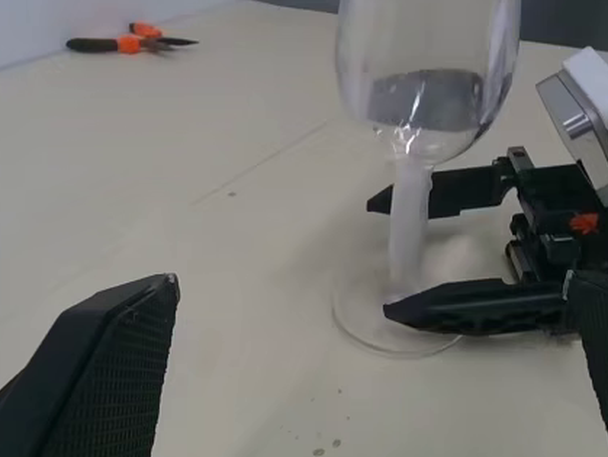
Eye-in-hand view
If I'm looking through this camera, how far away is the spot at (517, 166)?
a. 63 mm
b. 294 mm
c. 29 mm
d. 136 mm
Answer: b.
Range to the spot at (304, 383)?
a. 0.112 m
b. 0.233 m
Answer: b.
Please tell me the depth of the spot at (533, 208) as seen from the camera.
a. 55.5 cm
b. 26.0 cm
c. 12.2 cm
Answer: b.
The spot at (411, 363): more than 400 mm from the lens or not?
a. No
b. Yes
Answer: a.
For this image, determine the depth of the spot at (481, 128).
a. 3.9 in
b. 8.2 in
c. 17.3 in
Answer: b.
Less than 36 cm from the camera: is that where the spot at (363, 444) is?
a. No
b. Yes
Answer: b.
